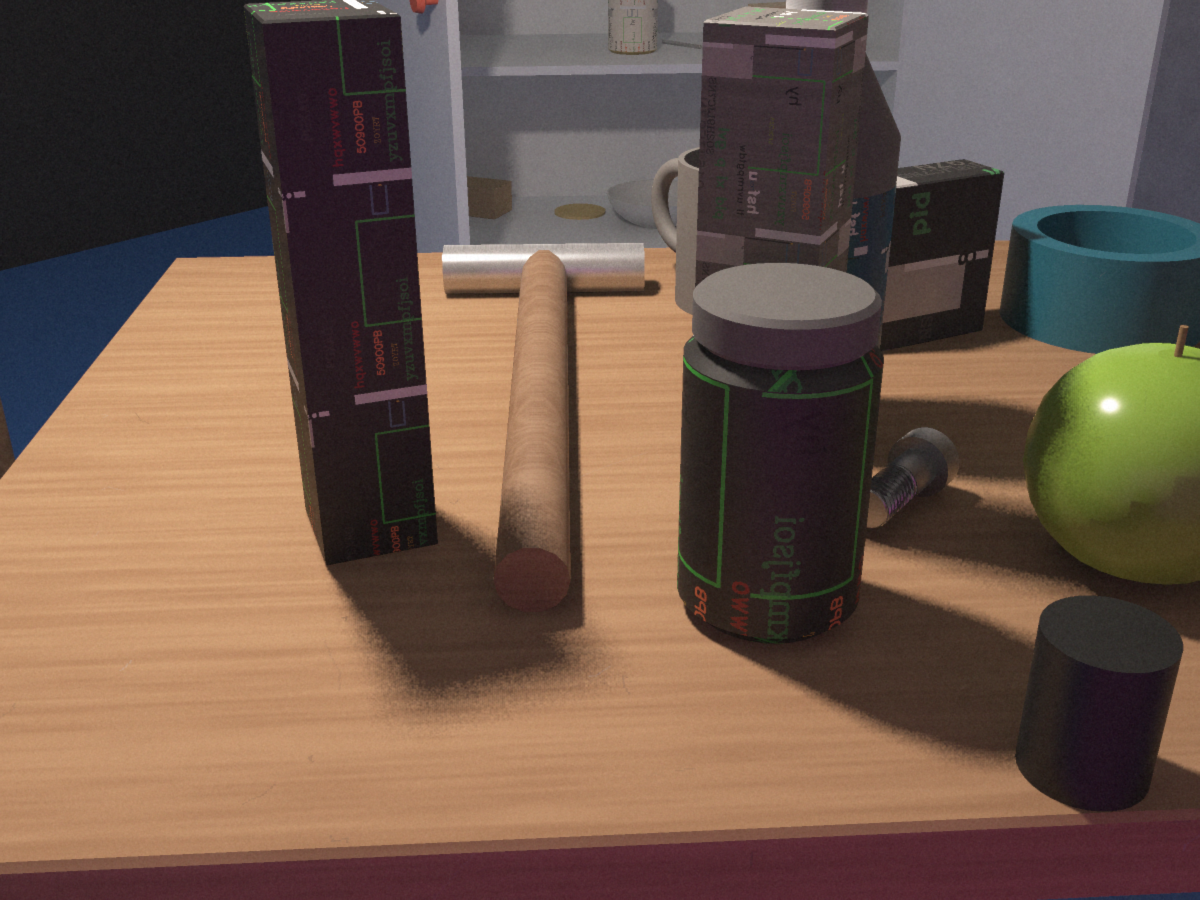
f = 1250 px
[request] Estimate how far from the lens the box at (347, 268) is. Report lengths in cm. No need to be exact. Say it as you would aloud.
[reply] Forty centimetres
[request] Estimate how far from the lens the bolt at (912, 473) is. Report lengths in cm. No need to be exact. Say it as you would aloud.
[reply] Forty-six centimetres
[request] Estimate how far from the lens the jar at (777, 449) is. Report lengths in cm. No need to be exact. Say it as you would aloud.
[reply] Thirty-six centimetres
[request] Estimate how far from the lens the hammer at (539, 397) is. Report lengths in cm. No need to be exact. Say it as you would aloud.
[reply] Fifty-one centimetres
